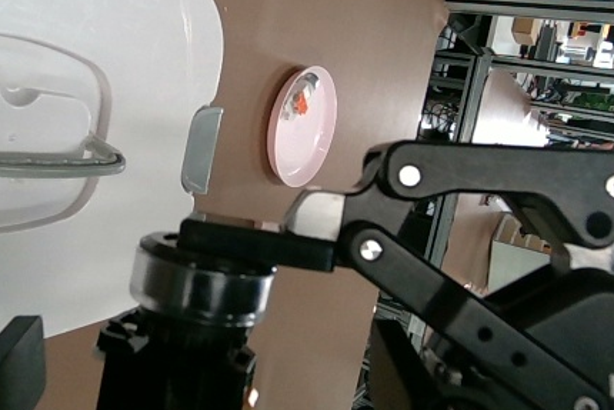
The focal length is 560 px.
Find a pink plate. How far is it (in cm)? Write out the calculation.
Position in the image: (299, 139)
Opposite edges: (290, 184), (313, 67)
Size in pixels = sqrt((313 - 290)^2 + (184 - 67)^2) = 119 px
True size ≈ 17.4 cm
Distance = focal length * true size / size in pixels = 560 * 17.4 / 119 = 81.9 cm
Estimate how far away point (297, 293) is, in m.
0.96
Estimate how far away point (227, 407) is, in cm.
15.6
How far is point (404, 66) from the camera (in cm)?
115.9
